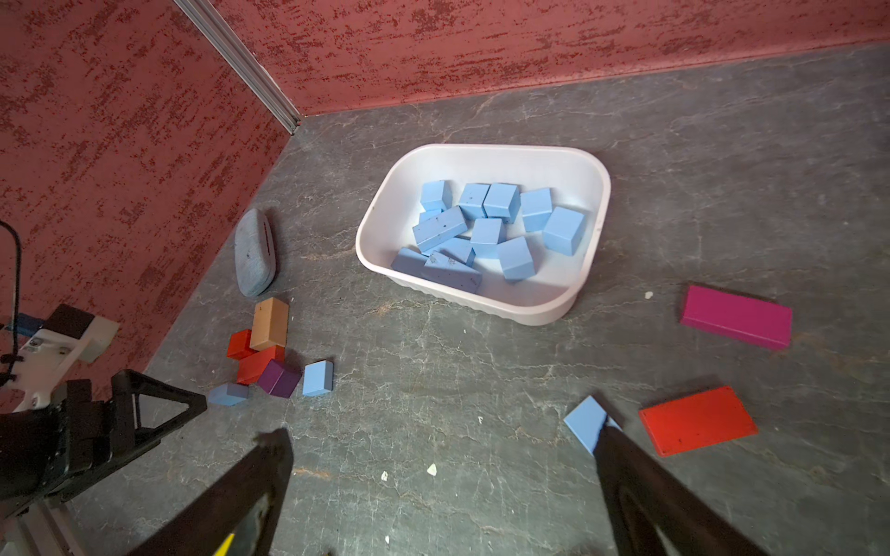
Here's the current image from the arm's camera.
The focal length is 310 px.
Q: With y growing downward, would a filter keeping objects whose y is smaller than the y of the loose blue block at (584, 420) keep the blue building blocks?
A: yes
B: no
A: A: yes
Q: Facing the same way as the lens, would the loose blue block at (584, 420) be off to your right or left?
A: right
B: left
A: A: right
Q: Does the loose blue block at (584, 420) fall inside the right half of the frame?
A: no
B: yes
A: B: yes
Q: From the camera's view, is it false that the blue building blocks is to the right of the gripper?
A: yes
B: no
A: B: no
